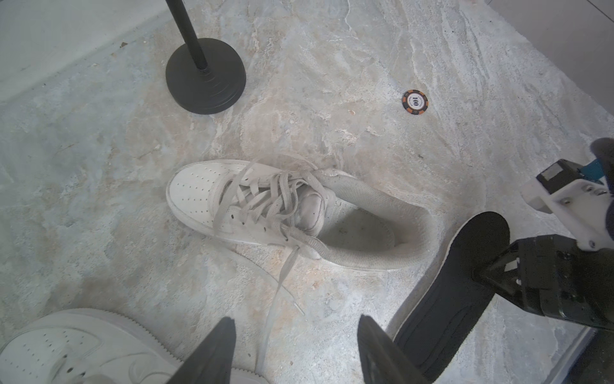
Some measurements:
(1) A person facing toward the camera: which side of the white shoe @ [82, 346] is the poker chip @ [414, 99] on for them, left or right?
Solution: left
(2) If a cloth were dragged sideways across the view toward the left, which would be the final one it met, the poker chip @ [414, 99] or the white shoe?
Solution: the white shoe
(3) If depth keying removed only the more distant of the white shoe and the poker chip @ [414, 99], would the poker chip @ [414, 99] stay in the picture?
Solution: no
